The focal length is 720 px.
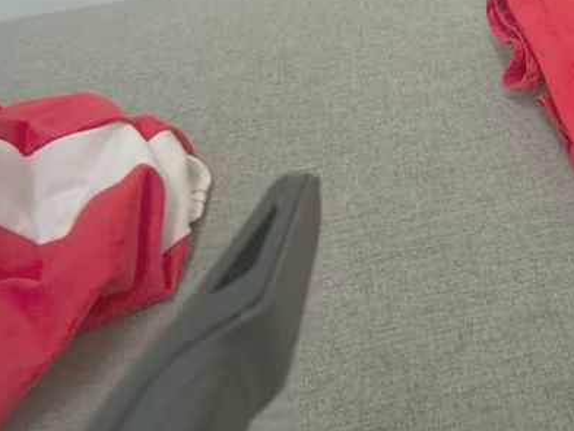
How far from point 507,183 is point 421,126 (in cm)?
5.3

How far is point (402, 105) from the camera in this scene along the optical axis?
313mm

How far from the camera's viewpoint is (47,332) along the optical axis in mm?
231

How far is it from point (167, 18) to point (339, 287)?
269 mm

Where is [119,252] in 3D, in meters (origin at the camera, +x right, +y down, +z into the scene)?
(-0.050, 0.011, 0.245)

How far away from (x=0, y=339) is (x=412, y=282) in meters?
0.120

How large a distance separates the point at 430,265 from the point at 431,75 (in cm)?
11.9

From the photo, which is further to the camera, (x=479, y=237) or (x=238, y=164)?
(x=238, y=164)

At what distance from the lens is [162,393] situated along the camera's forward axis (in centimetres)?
7.9

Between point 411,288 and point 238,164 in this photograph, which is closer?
point 411,288

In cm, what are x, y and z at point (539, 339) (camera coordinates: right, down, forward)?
(7.7, 3.9, 21.3)

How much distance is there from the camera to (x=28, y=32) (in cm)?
48.1

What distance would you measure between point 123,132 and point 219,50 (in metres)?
0.135

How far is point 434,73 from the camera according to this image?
0.329m

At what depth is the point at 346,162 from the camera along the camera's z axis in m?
0.292

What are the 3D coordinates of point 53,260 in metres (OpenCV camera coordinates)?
(-0.069, 0.013, 0.246)

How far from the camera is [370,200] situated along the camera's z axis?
0.274 m

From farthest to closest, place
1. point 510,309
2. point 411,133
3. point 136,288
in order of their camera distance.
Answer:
point 411,133, point 136,288, point 510,309

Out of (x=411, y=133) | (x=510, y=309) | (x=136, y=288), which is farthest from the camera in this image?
(x=411, y=133)

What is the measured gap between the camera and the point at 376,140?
0.977ft

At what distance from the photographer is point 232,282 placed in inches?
3.73

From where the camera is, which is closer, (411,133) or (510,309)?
(510,309)
